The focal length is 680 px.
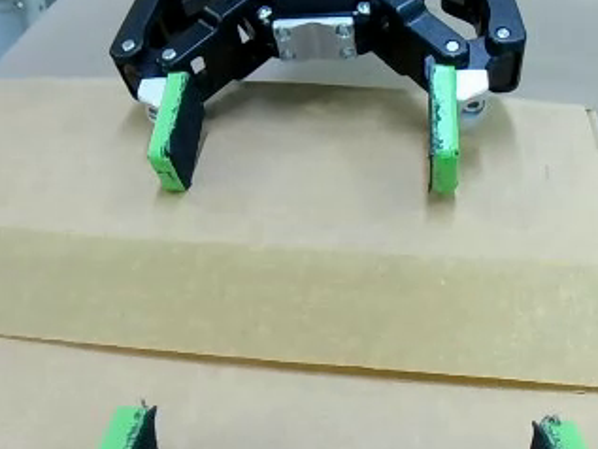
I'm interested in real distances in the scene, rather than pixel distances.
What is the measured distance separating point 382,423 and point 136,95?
15.9 cm

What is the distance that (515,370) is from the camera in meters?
0.163

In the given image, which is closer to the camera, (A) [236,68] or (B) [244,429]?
(B) [244,429]

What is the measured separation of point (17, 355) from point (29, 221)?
0.187 ft

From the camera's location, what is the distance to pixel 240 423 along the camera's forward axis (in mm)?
156

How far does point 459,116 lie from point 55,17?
1.690 ft

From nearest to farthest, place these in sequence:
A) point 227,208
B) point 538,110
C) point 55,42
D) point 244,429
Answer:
point 244,429 → point 227,208 → point 538,110 → point 55,42

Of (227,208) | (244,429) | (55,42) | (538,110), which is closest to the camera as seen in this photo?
(244,429)

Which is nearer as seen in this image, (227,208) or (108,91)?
(227,208)

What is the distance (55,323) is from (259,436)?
68 mm

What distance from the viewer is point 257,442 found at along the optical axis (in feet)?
0.497

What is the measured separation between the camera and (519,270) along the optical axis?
197 millimetres

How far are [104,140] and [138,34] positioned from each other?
42mm

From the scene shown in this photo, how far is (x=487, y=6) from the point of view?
23.0 cm

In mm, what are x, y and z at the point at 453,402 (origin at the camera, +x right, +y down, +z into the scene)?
(37, 42, 157)

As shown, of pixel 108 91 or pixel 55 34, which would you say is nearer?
pixel 108 91

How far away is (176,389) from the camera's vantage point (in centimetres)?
16.4

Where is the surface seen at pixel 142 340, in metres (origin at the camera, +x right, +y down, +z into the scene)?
(-0.041, 0.030, 0.176)

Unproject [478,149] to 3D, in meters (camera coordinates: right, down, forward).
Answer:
(0.065, -0.028, 0.244)

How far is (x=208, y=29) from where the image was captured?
24.2 centimetres

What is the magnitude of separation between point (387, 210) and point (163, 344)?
0.283ft

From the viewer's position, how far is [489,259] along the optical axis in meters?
0.201

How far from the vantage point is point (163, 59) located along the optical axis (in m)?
0.239
